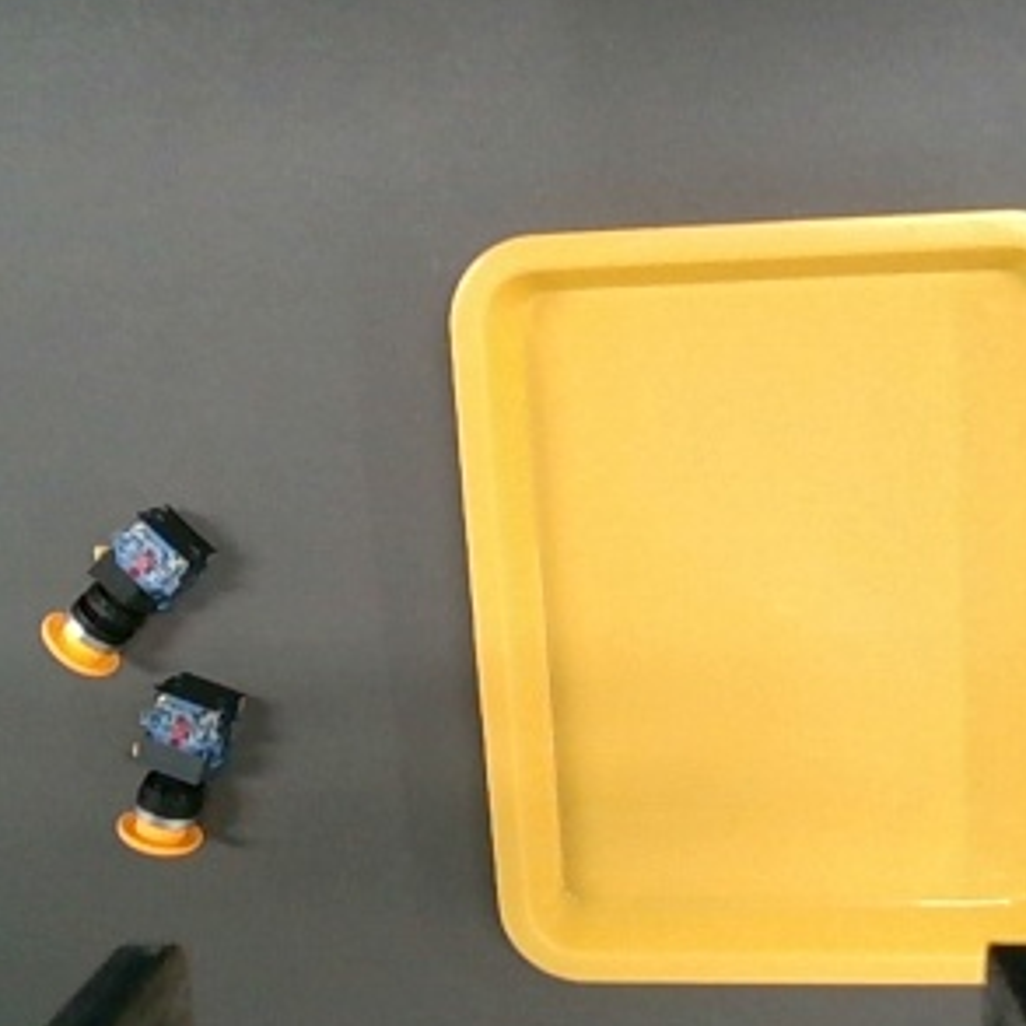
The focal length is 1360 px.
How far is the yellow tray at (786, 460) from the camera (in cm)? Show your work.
Real size ≈ 33.2 cm
Edge pixels: (777, 225), (777, 978)
Size in the image = 978 - 225 = 753 px
Distance from the camera = focal length * real size / size in the image = 1360 * 33.2 / 753 = 60.0 cm
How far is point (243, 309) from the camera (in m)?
0.606
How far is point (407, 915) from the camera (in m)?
0.655
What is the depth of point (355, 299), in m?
0.598
